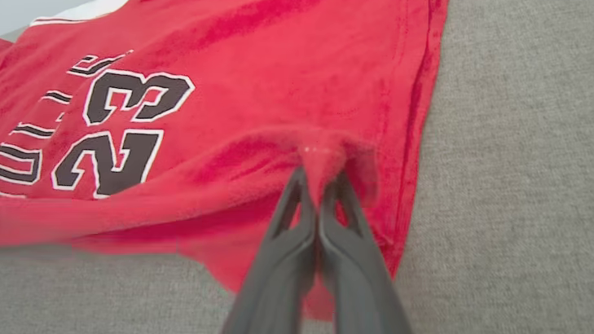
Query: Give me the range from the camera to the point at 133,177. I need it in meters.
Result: It's 0.227 meters away.
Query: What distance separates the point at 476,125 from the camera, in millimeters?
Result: 174 millimeters or so.
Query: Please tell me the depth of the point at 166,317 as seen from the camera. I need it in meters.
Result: 0.184 meters.
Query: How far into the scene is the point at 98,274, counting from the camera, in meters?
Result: It's roughly 0.210 meters from the lens.
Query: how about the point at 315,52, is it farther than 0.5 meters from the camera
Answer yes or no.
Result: no
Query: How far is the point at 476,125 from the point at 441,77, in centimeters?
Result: 3.4 centimeters or so.
